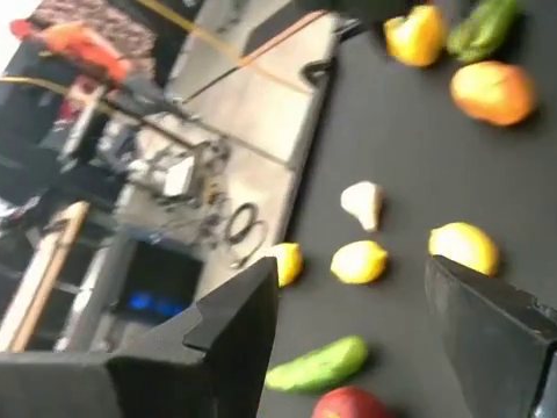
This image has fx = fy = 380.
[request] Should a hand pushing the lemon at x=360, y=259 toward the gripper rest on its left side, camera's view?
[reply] no
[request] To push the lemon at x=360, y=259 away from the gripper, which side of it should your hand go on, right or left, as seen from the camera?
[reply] left
